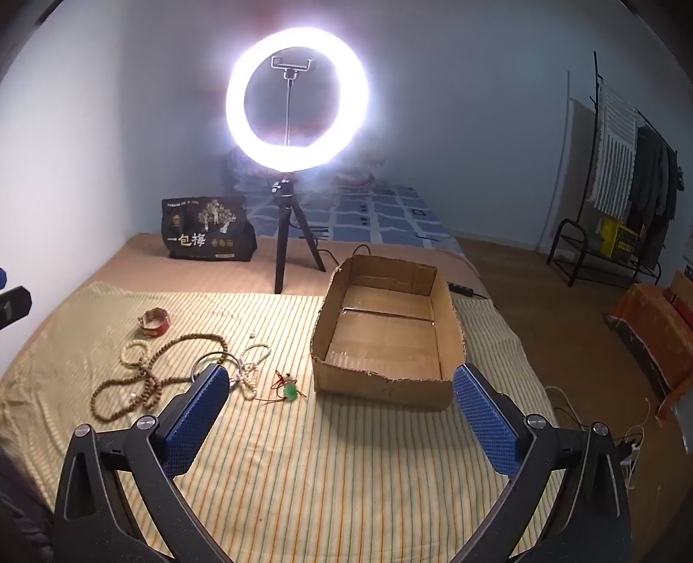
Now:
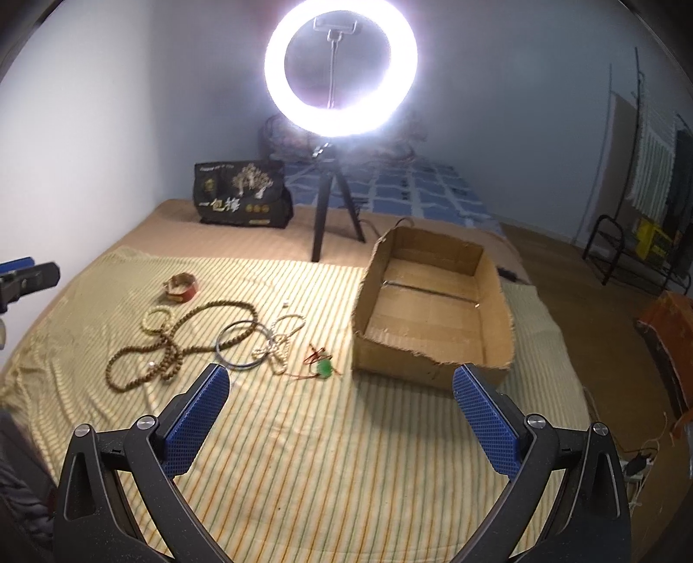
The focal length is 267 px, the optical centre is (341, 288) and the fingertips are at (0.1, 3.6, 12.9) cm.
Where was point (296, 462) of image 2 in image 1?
[271, 478]
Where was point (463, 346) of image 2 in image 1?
[419, 363]
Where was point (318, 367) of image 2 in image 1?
[284, 391]
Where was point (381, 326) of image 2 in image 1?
[340, 350]
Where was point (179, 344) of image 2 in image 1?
[157, 375]
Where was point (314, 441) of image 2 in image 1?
[286, 458]
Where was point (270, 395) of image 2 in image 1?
[243, 419]
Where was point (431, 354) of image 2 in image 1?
[384, 373]
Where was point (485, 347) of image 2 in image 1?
[441, 362]
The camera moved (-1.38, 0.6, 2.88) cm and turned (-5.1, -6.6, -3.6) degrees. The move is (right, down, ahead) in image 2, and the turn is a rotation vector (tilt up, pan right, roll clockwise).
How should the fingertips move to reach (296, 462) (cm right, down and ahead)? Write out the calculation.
Same point in image 1: (271, 478)
Lens distortion: too large to triangulate
Depth by eye: about 19.8 cm
Right of the camera: about -4.0 cm
Down from the camera: about 15.5 cm
Offset = (right, down, depth) - fingertips = (-4.0, 15.5, 19.8) - (0.1, 3.6, 12.9) = (-4.1, 11.9, 6.9) cm
If I closed now, would that point be between the fingertips? no
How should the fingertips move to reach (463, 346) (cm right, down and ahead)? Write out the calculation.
Same point in image 1: (419, 363)
Lens distortion: too large to triangulate
Depth by eye: about 30.1 cm
Right of the camera: about 15.1 cm
Down from the camera: about 7.3 cm
Offset = (right, down, depth) - fingertips = (15.1, 7.3, 30.1) - (0.1, 3.6, 12.9) = (15.0, 3.7, 17.2) cm
If I closed now, would that point be between the fingertips? no
